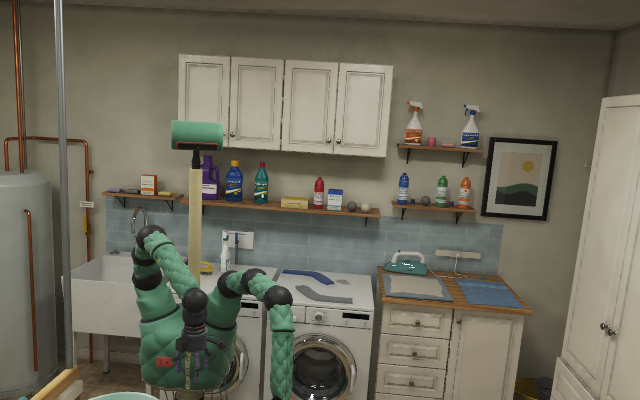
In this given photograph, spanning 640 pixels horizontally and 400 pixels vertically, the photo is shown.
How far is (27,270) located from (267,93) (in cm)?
187.1

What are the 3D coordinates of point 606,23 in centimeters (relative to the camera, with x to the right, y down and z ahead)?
(165.4, -101.9, 270.3)

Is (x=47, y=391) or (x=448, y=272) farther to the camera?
(x=448, y=272)

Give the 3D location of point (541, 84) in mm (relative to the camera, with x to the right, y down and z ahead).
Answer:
(1394, -727, 2947)

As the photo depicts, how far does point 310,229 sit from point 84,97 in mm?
1772

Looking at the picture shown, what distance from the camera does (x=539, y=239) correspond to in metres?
3.108

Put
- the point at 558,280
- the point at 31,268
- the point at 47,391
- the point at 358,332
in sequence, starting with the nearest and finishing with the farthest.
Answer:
1. the point at 47,391
2. the point at 358,332
3. the point at 31,268
4. the point at 558,280

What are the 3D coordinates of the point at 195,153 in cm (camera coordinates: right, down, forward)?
(-50.8, -19.0, 191.2)

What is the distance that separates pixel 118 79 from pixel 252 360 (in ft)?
6.647

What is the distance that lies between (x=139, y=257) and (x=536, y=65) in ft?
8.447

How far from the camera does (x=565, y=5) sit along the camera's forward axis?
2.381 m

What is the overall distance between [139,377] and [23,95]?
2.052 m

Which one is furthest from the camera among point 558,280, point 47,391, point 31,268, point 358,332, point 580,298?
point 558,280

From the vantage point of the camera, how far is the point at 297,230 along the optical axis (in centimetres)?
321.5

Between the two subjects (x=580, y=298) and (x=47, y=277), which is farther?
(x=47, y=277)

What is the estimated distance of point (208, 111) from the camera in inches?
111.23

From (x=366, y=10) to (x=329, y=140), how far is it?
791 millimetres

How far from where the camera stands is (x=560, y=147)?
300.2 centimetres

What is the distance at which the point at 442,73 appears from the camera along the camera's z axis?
9.773 ft

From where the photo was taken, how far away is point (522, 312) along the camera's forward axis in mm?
2583

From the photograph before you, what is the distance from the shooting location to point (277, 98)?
9.131 ft

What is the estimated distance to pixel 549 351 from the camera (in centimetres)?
323.0
